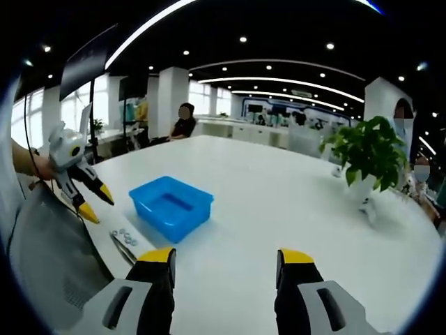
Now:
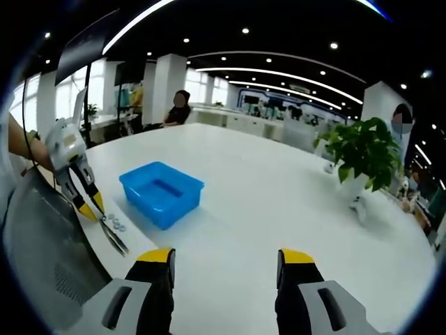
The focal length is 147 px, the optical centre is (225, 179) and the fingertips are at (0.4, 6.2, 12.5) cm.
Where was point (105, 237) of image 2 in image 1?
[116, 251]
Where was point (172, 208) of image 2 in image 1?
[183, 222]
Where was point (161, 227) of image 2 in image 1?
[172, 240]
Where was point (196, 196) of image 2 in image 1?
[206, 209]
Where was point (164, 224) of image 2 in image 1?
[175, 238]
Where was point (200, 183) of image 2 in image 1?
[209, 196]
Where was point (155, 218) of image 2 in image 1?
[167, 232]
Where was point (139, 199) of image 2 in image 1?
[149, 214]
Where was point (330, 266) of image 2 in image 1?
[336, 269]
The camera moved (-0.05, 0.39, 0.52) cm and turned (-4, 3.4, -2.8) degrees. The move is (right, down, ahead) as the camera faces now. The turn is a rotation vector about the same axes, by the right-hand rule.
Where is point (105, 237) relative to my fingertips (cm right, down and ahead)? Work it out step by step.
Same point in image 1: (116, 251)
Lens distortion: too large to triangulate
Depth ≈ 18.6 cm
Right of the camera ≈ -21.8 cm
Down from the camera ≈ 10.5 cm
From the fingertips = (right, down, depth) − fingertips = (-21.8, 10.5, 18.6) − (0.4, 6.2, 12.5) = (-22.2, 4.3, 6.1) cm
If I closed now, would that point be between the fingertips? no
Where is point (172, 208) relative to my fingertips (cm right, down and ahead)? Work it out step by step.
Same point in image 1: (183, 222)
Lens distortion: small
With the camera's turn undone = (183, 222) rotated by (4, -3.4, 2.8) degrees = (172, 209)
Disparity in y = 209 − 208 = 1 px, too small to triangulate
Depth ≈ 23.2 cm
Right of the camera ≈ -8.8 cm
Down from the camera ≈ 4.8 cm
From the fingertips = (right, down, depth) − fingertips = (-8.8, 4.8, 23.2) − (0.4, 6.2, 12.5) = (-9.2, -1.4, 10.7) cm
If I closed now, would that point be between the fingertips? no
